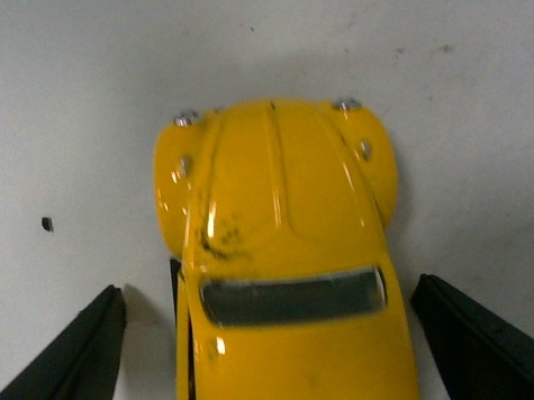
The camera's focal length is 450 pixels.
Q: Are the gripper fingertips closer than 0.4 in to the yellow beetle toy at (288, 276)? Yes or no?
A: No.
